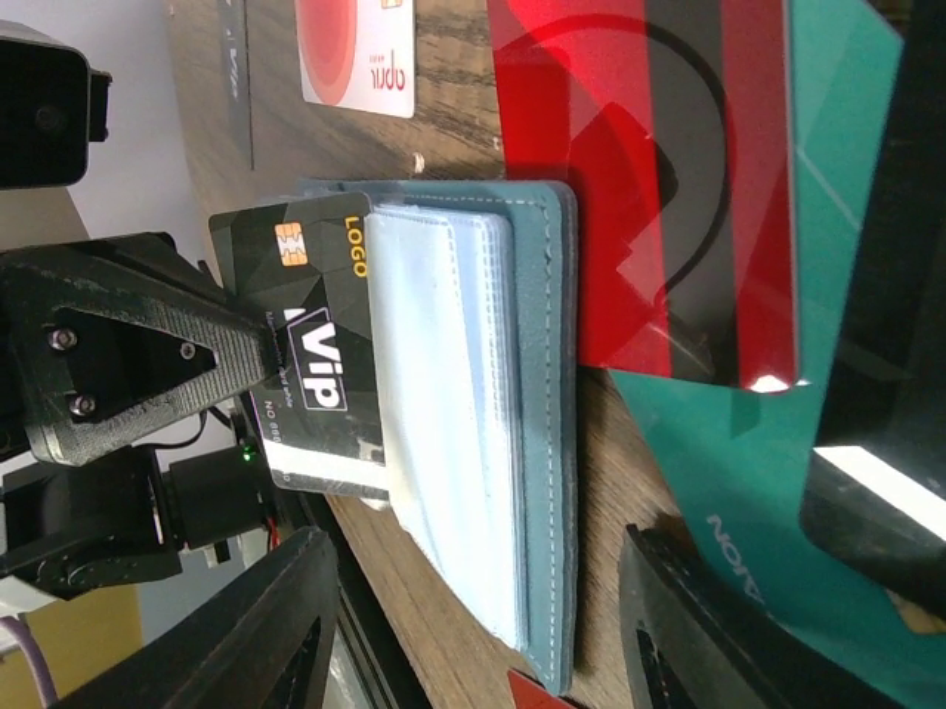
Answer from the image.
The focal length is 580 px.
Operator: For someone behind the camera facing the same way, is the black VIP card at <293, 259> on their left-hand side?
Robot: yes
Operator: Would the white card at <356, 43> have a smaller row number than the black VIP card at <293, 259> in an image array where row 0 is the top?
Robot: yes
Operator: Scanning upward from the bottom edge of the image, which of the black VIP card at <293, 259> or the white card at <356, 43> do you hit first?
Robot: the black VIP card
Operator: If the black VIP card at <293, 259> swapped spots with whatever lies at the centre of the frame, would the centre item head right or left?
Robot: left
